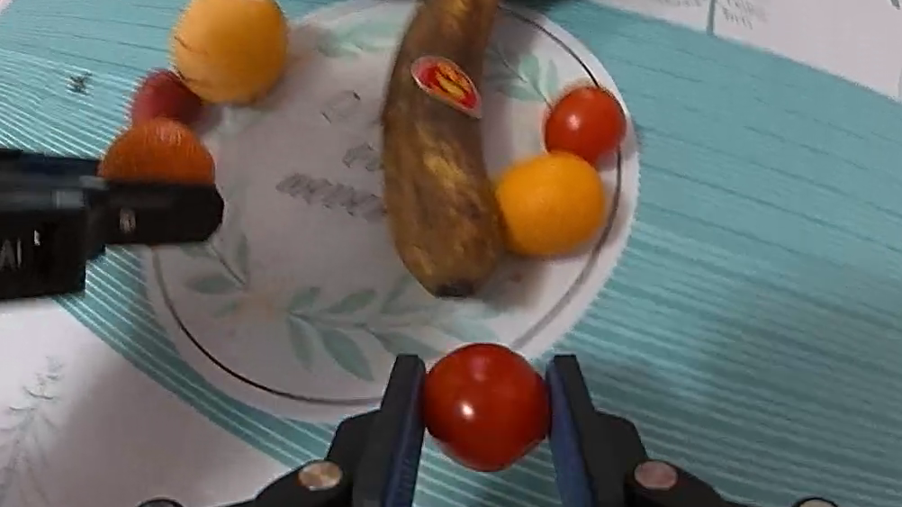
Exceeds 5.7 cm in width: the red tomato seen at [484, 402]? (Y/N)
N
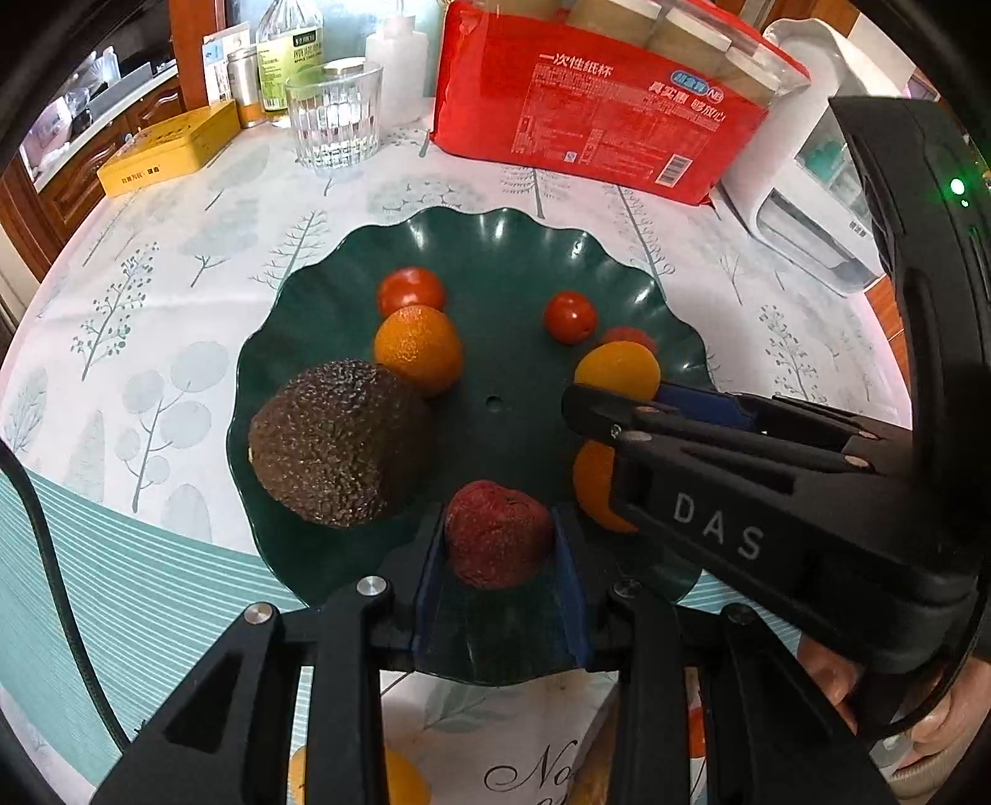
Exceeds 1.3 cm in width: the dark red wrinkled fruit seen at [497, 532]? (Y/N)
Y
